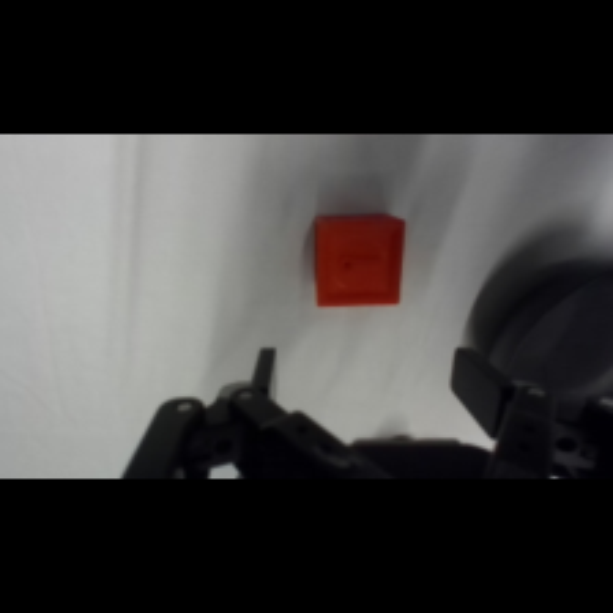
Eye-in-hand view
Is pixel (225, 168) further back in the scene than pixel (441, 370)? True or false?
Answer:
False
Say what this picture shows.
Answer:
A robot gripper's open black fingers are above a white cloth-like surface with a red block on it and a dark round object at the right.
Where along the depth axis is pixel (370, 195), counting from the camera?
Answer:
About 24.5 cm
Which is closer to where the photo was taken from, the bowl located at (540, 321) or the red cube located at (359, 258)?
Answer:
The red cube
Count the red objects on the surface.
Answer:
One
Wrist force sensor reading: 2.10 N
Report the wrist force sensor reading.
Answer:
2.10 N
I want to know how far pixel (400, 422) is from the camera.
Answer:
About 31.0 cm
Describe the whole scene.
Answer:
A red, square block with a recessed face sits on a pale, slightly creased surface. A dark, round object is partly in view at the right edge, and the black fingers of a gripper reach in from the bottom. Black bands fill the top and bottom of the image.
